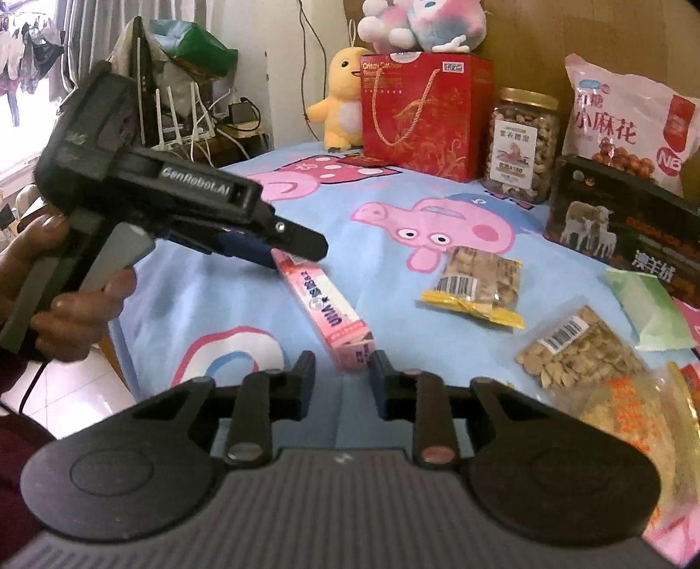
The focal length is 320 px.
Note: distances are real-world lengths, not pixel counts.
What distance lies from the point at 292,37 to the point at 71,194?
2.522 feet

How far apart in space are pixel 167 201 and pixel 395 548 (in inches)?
6.18

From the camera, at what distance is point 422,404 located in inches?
2.97

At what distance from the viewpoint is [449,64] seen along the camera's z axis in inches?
14.14

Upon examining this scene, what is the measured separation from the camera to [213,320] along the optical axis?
0.675 ft

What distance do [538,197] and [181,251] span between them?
440 mm

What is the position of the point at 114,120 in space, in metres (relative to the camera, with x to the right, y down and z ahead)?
(-0.124, -0.088, 0.131)

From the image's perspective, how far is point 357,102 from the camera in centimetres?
53.1

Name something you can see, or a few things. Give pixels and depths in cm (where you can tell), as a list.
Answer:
- nut jar (520, 145): 35.0 cm
- green packet (652, 310)
- pink snack bag (626, 122)
- red gift bag (419, 113): 40.8 cm
- dark box (621, 223)

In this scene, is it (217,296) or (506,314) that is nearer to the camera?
(506,314)

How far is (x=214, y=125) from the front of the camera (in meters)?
0.719

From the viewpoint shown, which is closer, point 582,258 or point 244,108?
point 582,258

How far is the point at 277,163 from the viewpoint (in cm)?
54.6

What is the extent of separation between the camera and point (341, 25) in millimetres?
639

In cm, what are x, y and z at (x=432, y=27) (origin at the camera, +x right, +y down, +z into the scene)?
(13.3, -36.8, 35.7)

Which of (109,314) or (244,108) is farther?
(244,108)

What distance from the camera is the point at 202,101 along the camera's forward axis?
0.730m

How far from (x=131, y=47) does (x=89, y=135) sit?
73.8 cm
